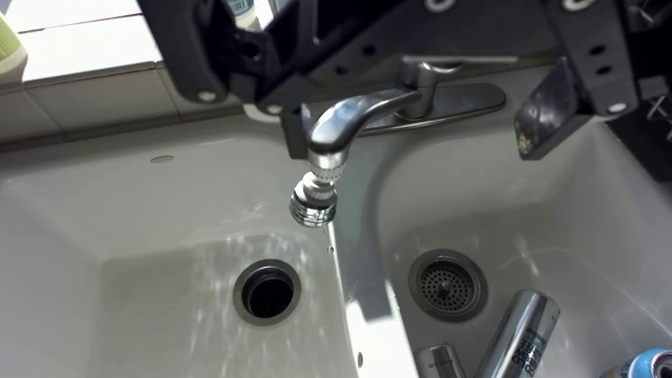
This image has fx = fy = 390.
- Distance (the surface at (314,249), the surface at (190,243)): 13 centimetres
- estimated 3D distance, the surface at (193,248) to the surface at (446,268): 27 centimetres
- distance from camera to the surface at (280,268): 40 centimetres
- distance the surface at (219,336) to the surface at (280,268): 9 centimetres
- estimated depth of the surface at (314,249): 42 centimetres
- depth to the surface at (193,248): 42 centimetres
